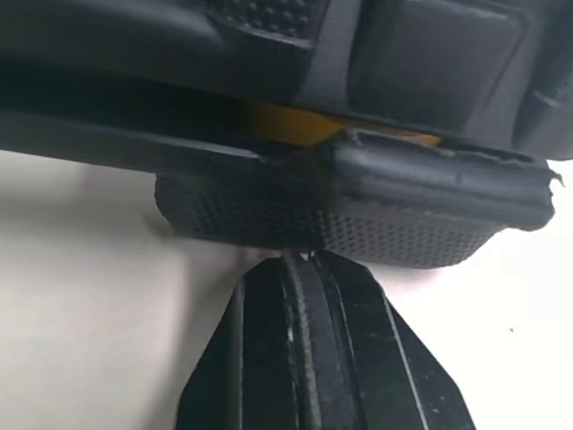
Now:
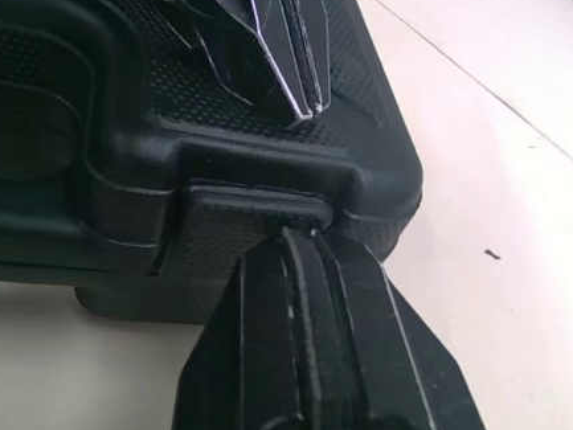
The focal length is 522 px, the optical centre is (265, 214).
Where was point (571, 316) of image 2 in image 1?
out of view
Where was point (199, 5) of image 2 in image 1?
out of view
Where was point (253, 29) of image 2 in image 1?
out of view
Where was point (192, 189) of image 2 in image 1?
moved
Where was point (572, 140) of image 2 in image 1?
out of view
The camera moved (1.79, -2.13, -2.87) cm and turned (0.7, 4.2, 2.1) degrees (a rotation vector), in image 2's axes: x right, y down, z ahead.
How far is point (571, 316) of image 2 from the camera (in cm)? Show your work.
In image 1: out of view, so can't triangulate
Depth ≈ 17.5 cm
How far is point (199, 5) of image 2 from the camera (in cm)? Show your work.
In image 1: out of view, so can't triangulate
Depth ≈ 8.6 cm
